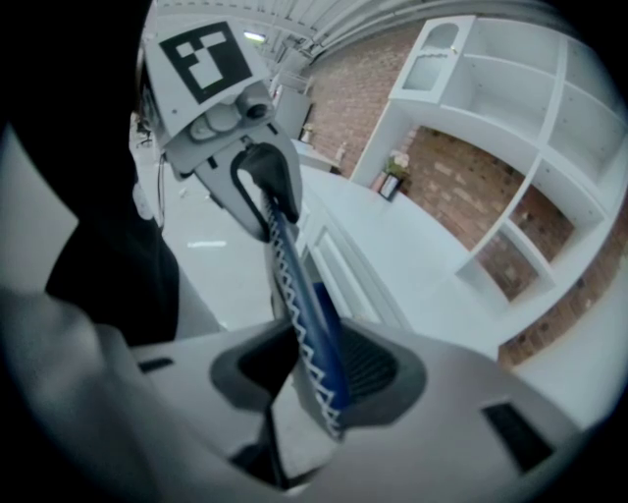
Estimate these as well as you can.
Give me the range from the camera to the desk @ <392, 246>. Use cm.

37.2cm

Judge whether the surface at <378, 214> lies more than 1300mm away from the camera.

no

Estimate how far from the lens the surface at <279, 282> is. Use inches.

4.3in

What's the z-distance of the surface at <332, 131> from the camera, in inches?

57.8in

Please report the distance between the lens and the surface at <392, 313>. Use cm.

22.6cm

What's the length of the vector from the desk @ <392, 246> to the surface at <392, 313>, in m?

0.202m

